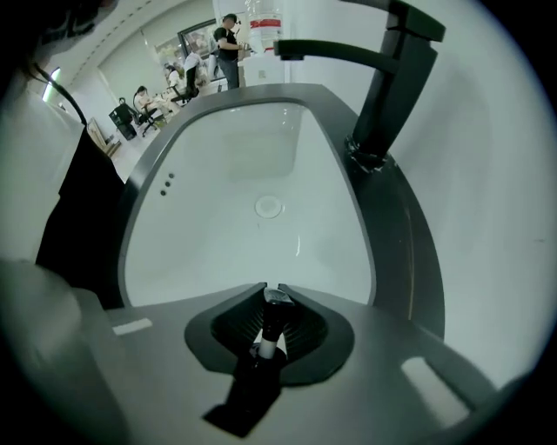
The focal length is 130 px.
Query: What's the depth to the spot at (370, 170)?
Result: 14.8 centimeters
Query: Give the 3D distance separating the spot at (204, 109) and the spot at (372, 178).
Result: 41.8 centimeters
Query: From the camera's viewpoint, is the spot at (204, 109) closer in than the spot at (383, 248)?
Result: no
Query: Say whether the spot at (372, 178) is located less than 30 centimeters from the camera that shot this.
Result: yes
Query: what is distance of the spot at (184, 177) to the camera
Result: 23.1 centimeters
